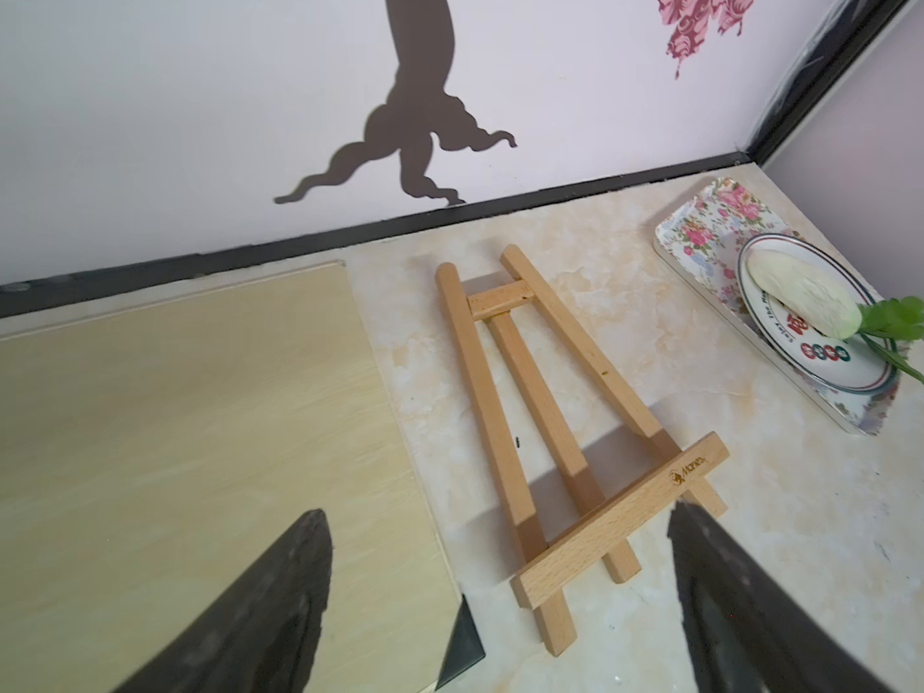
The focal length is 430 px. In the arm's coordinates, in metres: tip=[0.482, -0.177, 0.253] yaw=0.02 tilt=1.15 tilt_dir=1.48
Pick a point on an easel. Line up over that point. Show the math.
Easel: at (614, 518)
Where the gripper would land: (412, 613)
Gap right in the image: about 0.129 m
Gap up in the image: about 0.049 m
Image right, in the arm's axes = (cos(yaw), sin(yaw)) = (cos(0.02), sin(0.02)) = (1.000, 0.020)
Image up, in the arm's axes = (-sin(yaw), cos(yaw)) = (-0.020, 1.000)
Move = gap right * image right + gap up * image up = 0.129 * (1.000, 0.020) + 0.049 * (-0.020, 1.000) = (0.128, 0.052) m
New position = tip + move = (0.482, -0.177) + (0.128, 0.052) = (0.610, -0.125) m
Distance to move = sqrt(0.128^2 + 0.052^2) = 0.138 m
Already lined up (within 0.02 m)? 0.138 >= 0.02, so no
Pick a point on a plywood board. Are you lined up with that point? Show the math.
Plywood board: at (97, 461)
Where the gripper would land: (412, 613)
Gap right in the image: about -0.208 m
Gap up in the image: about 0.072 m
Image right, in the arm's axes = (cos(yaw), sin(yaw)) = (cos(0.02), sin(0.02)) = (1.000, 0.020)
Image up, in the arm's axes = (-sin(yaw), cos(yaw)) = (-0.020, 1.000)
Move = gap right * image right + gap up * image up = -0.208 * (1.000, 0.020) + 0.072 * (-0.020, 1.000) = (-0.209, 0.068) m
New position = tip + move = (0.482, -0.177) + (-0.209, 0.068) = (0.273, -0.109) m
Distance to move = sqrt((-0.209)^2 + 0.068^2) = 0.220 m
Lined up (within 0.02 m)? 0.220 >= 0.02, so no
